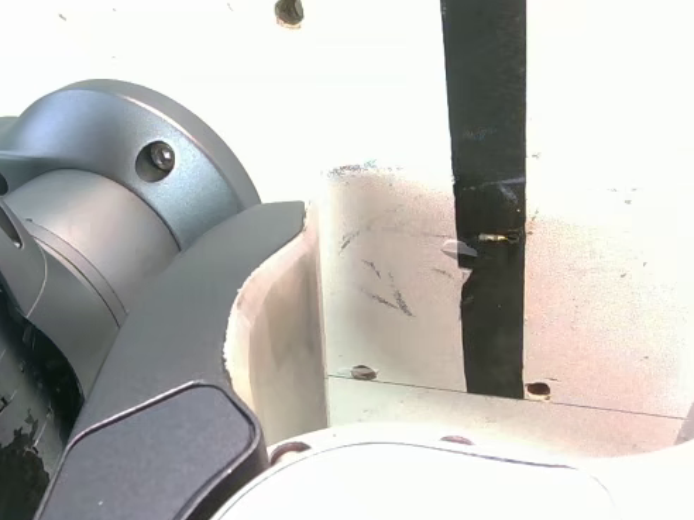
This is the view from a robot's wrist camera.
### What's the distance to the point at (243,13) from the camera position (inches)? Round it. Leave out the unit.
6

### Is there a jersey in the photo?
No, there is no jersey in view.

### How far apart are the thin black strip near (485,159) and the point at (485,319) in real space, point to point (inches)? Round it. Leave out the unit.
2

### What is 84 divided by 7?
12

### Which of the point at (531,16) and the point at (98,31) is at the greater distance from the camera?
point at (98,31)

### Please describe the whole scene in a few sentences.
Grey mechanical parts fill the left side, and a bright white rounded part runs along the bottom. Behind them is a pale surface with dark scuffs, a few holes and a worn black strip. The lighting is very bright, so some areas look washed out.

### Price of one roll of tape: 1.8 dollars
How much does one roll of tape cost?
1.8 dollars

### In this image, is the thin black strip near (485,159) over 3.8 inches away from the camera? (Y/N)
Y

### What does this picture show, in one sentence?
It shows a close view of grey and white robot parts over a pale, scuffed surface with a black strip on it.

